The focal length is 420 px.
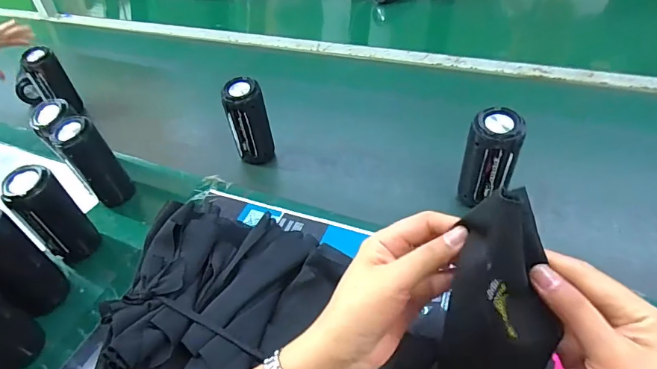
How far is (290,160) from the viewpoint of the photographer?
2.346 feet

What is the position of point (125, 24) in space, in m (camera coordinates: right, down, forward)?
(-0.590, -0.467, 1.182)

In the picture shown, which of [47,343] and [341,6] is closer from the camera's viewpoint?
[47,343]

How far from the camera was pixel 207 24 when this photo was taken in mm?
1565

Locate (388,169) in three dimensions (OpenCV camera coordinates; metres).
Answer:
(0.098, -0.025, 0.701)

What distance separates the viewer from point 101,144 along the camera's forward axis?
0.595 meters

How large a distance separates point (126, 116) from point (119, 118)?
1.5 centimetres

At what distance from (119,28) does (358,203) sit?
3.069 feet

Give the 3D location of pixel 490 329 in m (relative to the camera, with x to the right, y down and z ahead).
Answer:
(0.108, 0.098, 0.290)

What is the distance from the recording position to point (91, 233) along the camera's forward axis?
1.896 ft

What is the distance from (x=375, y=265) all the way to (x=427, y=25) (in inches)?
42.61

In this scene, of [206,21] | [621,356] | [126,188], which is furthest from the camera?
[206,21]

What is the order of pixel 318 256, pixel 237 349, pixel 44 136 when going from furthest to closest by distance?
pixel 44 136 > pixel 318 256 > pixel 237 349

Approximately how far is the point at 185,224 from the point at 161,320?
10.9 cm

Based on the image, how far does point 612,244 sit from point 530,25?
1.134 metres

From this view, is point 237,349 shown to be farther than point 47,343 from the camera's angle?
No

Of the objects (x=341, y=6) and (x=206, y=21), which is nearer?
(x=341, y=6)

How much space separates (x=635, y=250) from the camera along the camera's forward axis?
1.816 feet

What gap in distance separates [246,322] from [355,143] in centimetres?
41.6

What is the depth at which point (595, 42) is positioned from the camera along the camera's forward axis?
1390 millimetres

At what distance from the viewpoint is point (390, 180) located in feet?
2.236

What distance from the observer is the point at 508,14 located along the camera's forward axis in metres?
1.463

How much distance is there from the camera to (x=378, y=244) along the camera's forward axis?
317mm
